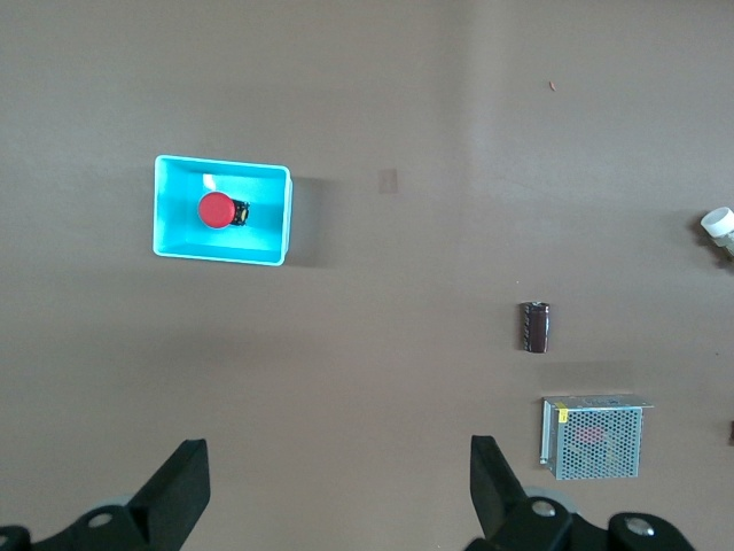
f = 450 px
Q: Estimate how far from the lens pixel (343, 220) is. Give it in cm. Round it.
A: 56cm.
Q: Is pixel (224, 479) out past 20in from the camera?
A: Yes.
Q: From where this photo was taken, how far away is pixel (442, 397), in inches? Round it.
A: 23in.
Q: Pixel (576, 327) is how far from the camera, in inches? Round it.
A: 23in.
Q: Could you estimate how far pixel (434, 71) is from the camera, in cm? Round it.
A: 54cm.
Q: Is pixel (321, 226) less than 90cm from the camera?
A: Yes.
